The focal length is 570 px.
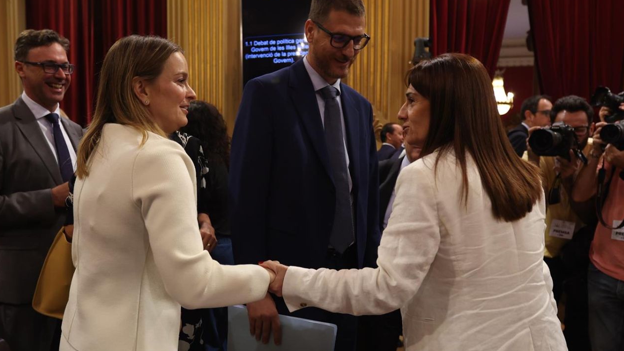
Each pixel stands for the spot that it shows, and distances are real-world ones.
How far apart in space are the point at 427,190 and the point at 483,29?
401cm

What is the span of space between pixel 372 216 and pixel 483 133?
0.85 m

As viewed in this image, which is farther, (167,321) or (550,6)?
(550,6)

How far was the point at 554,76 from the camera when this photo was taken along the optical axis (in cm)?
481

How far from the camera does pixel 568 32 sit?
15.6ft

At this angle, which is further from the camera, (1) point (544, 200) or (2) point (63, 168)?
(2) point (63, 168)

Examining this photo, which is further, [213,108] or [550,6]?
[550,6]

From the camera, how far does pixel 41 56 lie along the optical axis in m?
2.11

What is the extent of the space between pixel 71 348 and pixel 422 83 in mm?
977

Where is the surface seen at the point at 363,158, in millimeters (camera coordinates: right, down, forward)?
(178, -59, 1994)

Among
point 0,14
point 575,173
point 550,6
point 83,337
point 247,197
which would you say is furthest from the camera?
point 0,14

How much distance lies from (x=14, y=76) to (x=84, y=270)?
561 centimetres

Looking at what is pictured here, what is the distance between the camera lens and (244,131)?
1819mm

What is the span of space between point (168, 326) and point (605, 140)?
1.84m

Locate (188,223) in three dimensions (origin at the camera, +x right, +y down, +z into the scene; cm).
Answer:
(-25, 10, 114)

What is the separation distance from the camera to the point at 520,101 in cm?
977

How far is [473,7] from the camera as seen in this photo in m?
4.88

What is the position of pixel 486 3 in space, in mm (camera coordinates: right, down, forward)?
(1451, -1430, 4863)

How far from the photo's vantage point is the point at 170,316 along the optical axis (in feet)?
4.00

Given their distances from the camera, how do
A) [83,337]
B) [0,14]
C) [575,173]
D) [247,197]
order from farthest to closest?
[0,14], [575,173], [247,197], [83,337]

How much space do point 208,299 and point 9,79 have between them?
5.79 m

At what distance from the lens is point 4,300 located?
77.7 inches

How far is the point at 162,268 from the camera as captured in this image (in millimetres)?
1135
